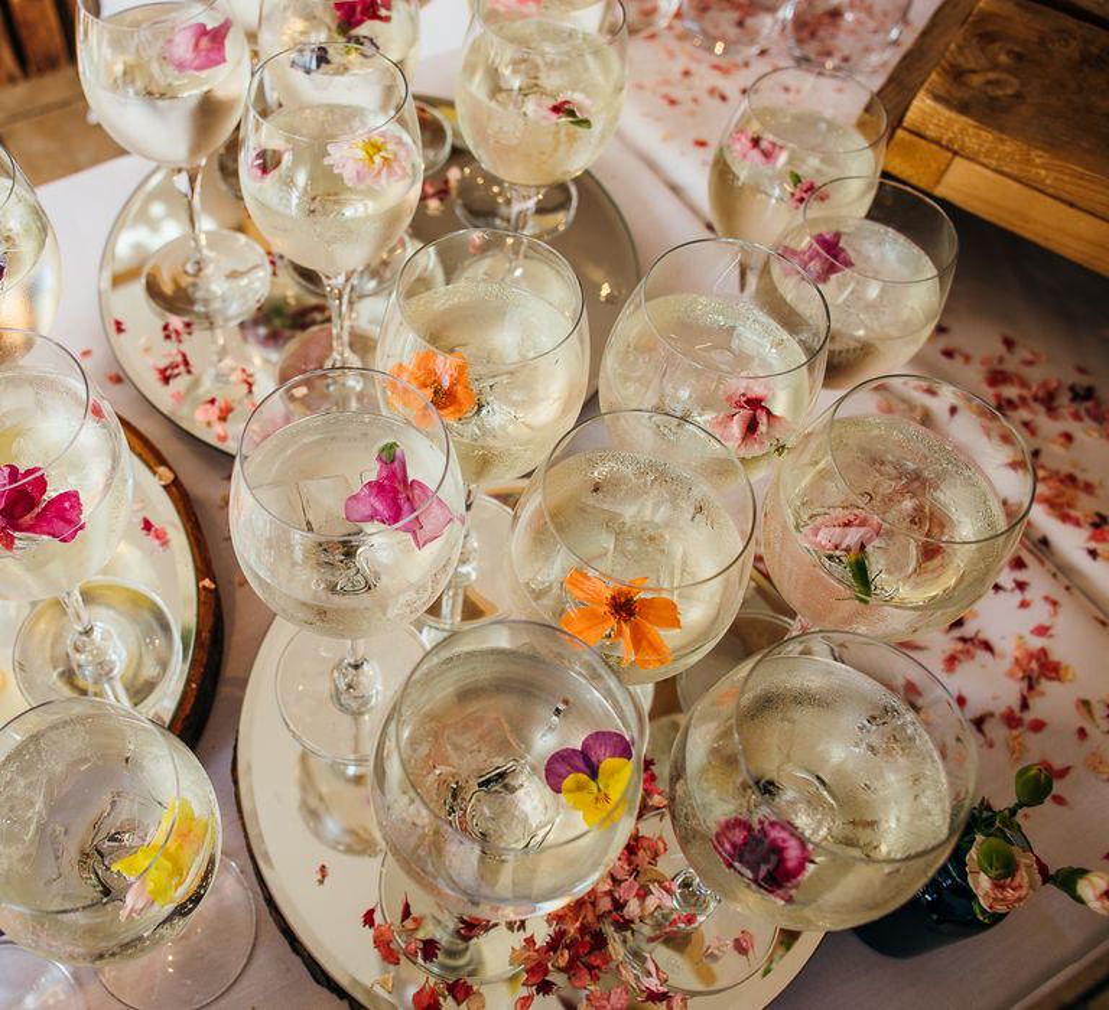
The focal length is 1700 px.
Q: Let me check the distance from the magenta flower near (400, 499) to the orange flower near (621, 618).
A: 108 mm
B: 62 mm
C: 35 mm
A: A
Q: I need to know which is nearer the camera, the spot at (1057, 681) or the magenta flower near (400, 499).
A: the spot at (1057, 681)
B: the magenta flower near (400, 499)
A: B
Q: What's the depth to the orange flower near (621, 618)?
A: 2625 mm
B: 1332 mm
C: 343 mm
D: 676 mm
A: D
